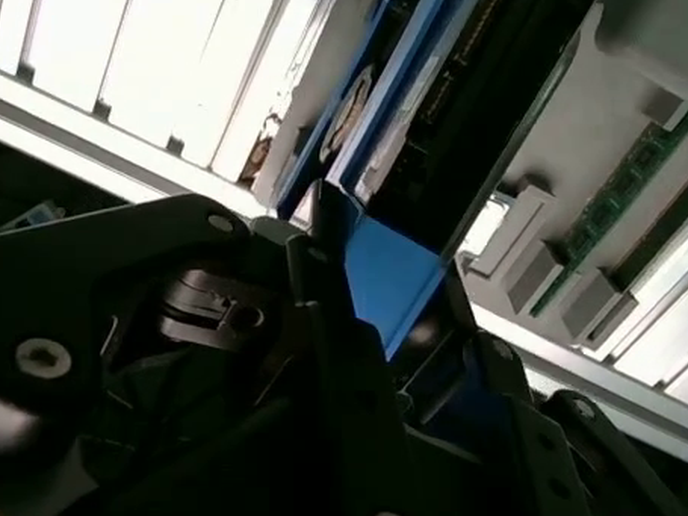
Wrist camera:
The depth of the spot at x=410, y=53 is 0.148 m.
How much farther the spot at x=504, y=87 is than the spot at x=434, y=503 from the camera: 0.043 m.
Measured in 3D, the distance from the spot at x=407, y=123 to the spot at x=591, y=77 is 0.183 m.
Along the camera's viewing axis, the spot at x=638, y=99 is 0.283 m out.
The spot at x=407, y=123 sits 0.135 m from the camera.
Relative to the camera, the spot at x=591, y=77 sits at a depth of 0.280 m.
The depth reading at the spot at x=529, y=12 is 0.121 m.
